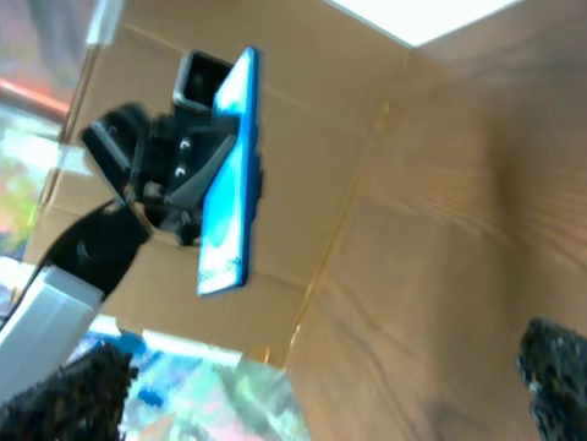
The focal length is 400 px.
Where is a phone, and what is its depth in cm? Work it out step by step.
Pixel: (235, 188)
Edge pixels: (222, 289), (246, 49)
Span in pixels = √((246 - 222)² + (289 - 49)²) = 241 px
True span ≈ 15.3 cm
Distance from the camera = focal length · true span / span in pixels = 400 · 15.3 / 241 = 25.4 cm
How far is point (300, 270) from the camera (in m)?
0.94
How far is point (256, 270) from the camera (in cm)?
92.1
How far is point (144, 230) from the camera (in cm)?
34.3
